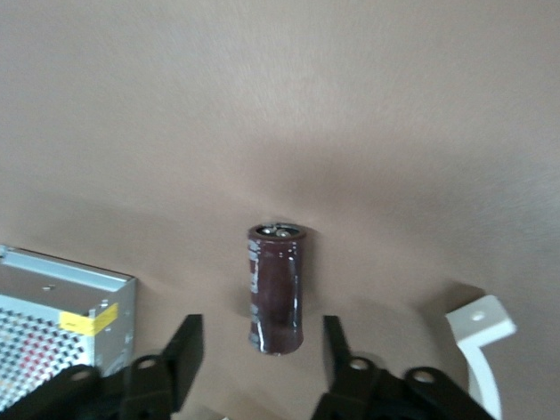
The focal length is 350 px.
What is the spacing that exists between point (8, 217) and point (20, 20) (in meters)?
0.113

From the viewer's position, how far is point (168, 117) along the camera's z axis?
179mm

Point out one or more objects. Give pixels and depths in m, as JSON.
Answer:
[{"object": "metal power supply", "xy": [59, 309], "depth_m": 0.175}, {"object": "dark brown capacitor", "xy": [276, 288], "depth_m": 0.162}]

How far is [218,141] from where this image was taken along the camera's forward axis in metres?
0.177

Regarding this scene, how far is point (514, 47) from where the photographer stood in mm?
144

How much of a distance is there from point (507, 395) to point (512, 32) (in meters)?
0.179

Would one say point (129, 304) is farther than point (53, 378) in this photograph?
Yes

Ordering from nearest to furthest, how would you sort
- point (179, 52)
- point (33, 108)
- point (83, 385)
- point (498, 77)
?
point (83, 385)
point (498, 77)
point (179, 52)
point (33, 108)

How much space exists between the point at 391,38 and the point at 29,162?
0.206 meters

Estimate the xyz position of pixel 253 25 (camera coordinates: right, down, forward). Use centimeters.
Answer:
(-1.2, -8.6, 16.1)

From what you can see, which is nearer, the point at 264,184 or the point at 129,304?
the point at 264,184

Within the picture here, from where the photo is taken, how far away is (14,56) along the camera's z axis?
0.611 feet

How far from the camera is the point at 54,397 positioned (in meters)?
0.096

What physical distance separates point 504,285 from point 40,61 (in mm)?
265

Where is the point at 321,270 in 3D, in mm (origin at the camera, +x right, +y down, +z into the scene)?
(22, 32, 183)

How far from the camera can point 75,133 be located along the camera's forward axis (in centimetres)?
19.0

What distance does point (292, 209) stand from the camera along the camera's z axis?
0.178 metres

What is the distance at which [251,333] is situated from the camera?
17.2cm
